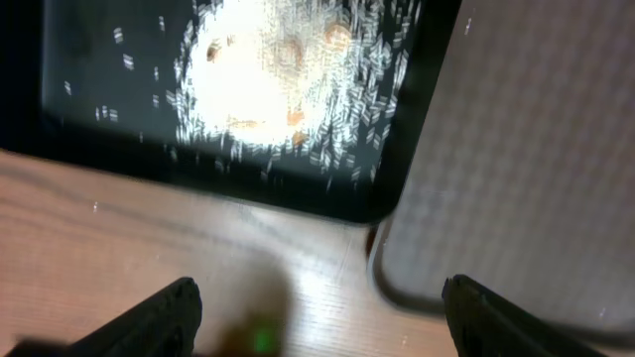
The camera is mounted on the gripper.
TCP to the shallow black rectangular tray at pixel <36, 133> along tool axis (millimetres): 144
the shallow black rectangular tray at pixel <36, 133> side relative to gripper (left/right): left
up-down alignment to the shallow black rectangular tray at pixel <36, 133>, tool frame (millimetres): up: 3
